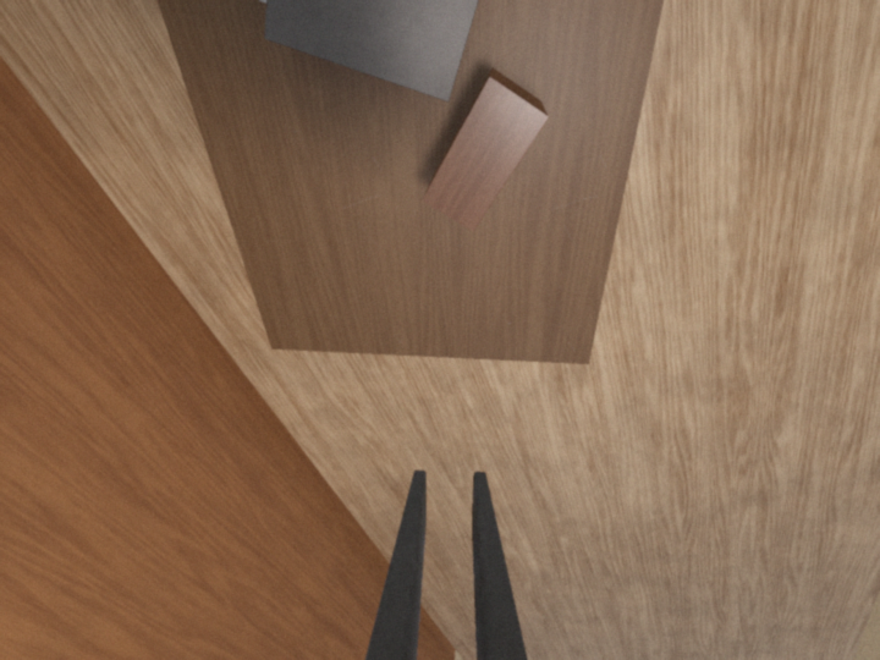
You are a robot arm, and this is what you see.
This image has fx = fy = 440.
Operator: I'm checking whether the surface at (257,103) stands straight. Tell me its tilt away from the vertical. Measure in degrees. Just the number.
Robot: 90
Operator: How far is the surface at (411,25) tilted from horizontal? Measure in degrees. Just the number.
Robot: 10
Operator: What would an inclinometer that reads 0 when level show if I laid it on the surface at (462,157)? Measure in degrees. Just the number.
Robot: 0
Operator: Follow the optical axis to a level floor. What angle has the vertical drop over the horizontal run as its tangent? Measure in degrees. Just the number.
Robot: 54
